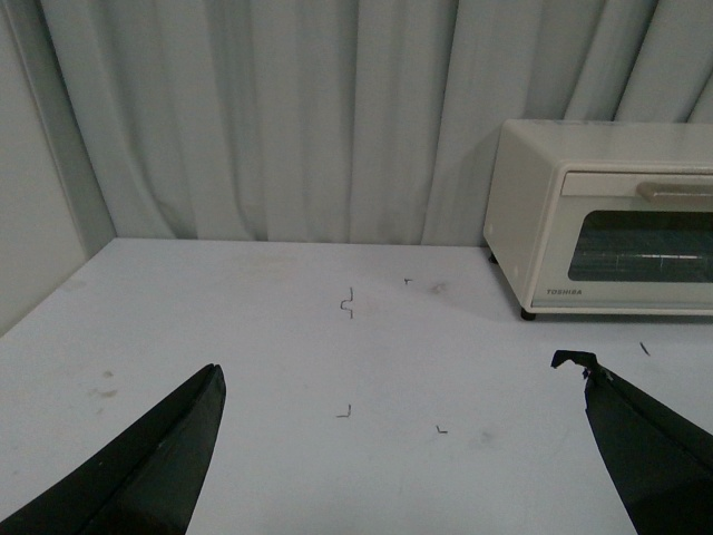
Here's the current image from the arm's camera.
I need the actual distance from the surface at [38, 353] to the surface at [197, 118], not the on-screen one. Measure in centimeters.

33.6 centimeters

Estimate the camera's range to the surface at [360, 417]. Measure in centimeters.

40.5 centimeters

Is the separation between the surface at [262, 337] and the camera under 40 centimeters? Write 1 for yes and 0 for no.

0

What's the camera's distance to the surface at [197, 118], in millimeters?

580 millimeters

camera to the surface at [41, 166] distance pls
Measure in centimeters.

54.2 centimeters

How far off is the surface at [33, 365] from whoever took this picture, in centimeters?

45.7 centimeters

